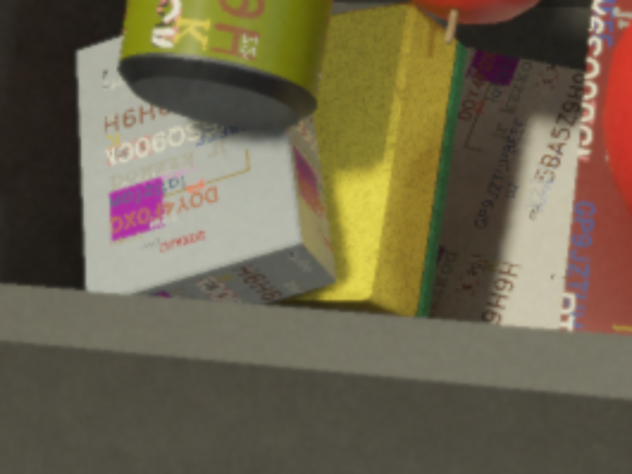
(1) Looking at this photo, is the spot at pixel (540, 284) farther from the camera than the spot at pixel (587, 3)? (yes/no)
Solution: no
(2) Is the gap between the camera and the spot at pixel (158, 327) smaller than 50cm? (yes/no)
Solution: yes
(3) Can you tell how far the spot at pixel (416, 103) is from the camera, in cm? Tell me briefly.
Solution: Its depth is about 36.8cm.
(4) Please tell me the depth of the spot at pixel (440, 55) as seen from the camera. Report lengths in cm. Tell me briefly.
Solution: 38.0cm, roughly.
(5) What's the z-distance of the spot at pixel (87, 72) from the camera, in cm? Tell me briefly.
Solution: I'd say 38.3cm.
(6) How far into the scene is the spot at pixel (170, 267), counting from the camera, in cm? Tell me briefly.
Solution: Approximately 33.8cm.
